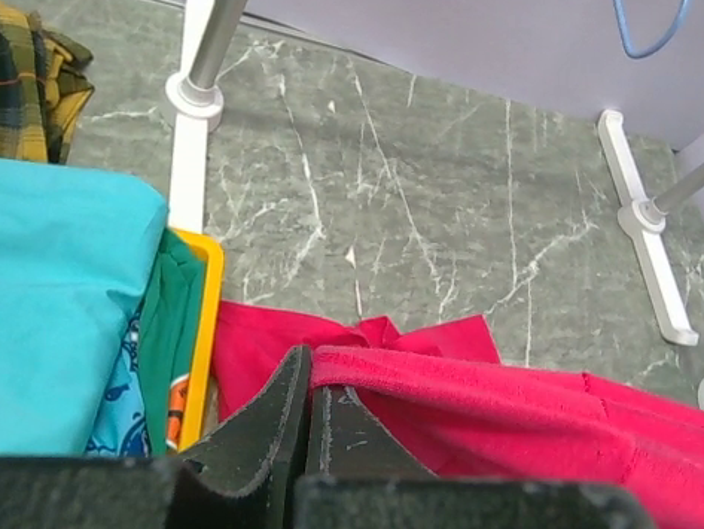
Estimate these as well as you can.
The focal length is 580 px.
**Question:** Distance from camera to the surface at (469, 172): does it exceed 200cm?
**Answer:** Nope.

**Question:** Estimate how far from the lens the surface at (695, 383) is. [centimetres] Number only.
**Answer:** 69.4

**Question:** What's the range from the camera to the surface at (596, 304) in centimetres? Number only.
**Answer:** 69.0

